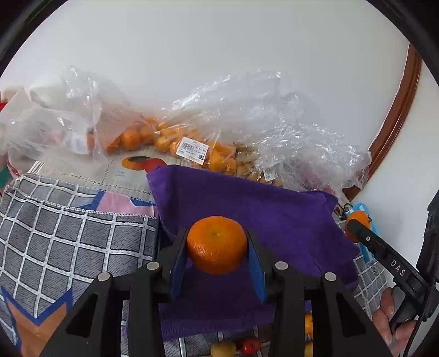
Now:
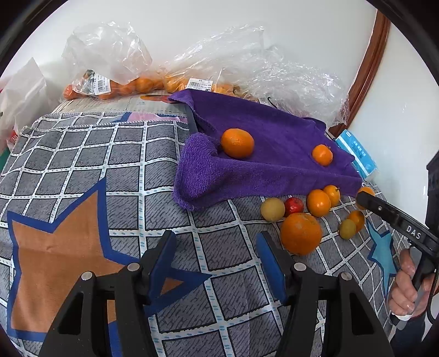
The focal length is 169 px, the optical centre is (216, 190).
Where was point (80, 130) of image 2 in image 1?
[53, 209]
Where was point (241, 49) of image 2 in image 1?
[251, 100]
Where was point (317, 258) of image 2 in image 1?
out of view
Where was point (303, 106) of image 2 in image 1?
[316, 177]
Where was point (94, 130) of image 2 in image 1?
[65, 215]
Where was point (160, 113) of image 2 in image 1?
[135, 197]
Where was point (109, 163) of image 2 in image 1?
[74, 272]
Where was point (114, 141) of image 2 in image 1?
[80, 242]
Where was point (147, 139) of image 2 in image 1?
[111, 248]
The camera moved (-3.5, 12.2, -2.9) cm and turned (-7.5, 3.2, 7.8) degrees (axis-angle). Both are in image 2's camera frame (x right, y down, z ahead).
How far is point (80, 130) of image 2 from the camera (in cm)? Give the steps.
In image 1: (53, 209)
Lens distortion: too large to triangulate
Estimated depth: about 16.7 cm
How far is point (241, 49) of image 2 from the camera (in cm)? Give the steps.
In image 1: (251, 100)
Lens distortion: too large to triangulate
Estimated depth: about 29.4 cm
